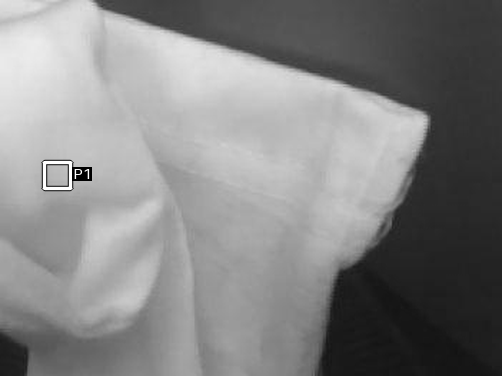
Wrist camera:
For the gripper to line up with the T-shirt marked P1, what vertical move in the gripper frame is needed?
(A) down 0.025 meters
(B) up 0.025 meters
B
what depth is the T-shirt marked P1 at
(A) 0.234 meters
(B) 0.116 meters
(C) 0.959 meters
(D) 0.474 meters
B
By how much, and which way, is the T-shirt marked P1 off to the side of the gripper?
left 0.020 meters
